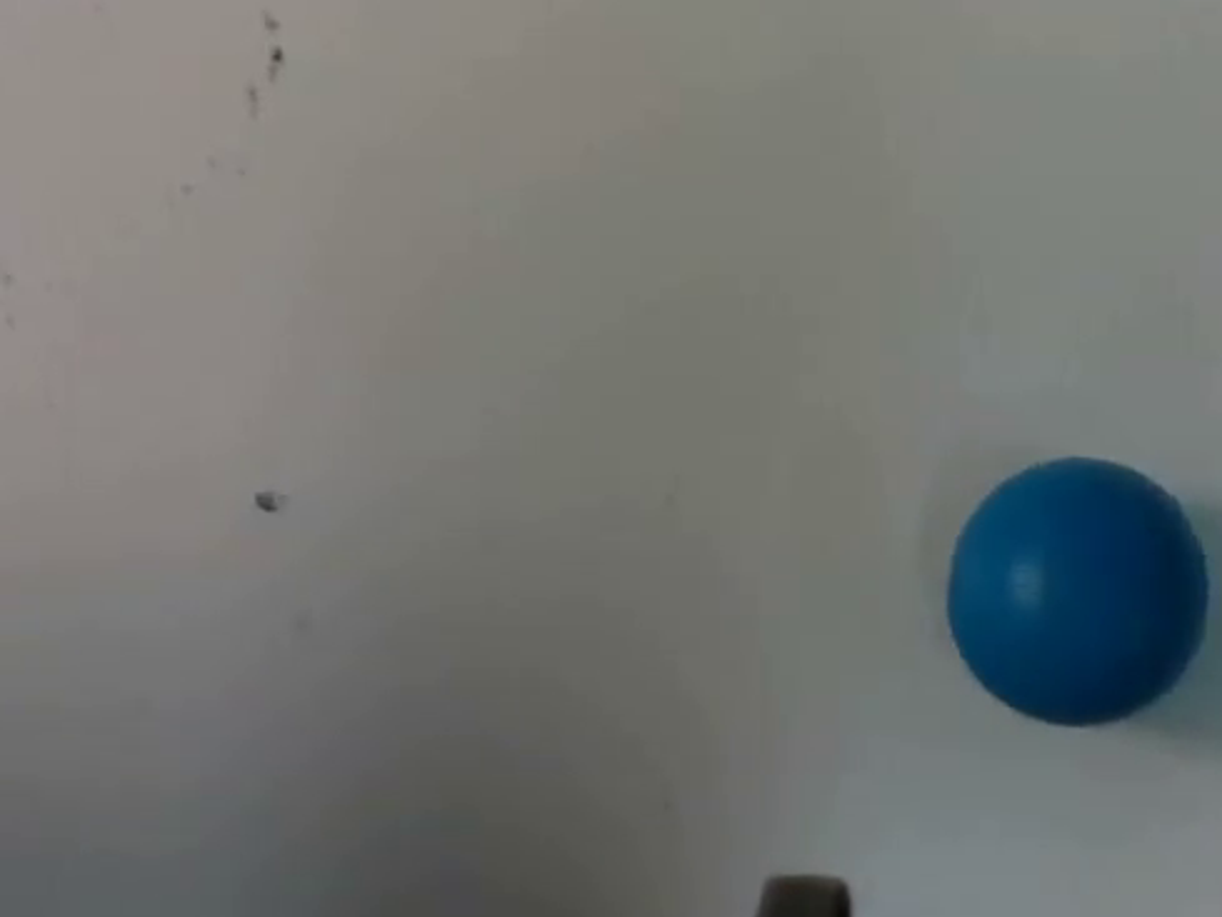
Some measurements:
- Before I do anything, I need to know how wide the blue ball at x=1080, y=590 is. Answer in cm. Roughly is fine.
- The blue ball at x=1080, y=590: about 4 cm.
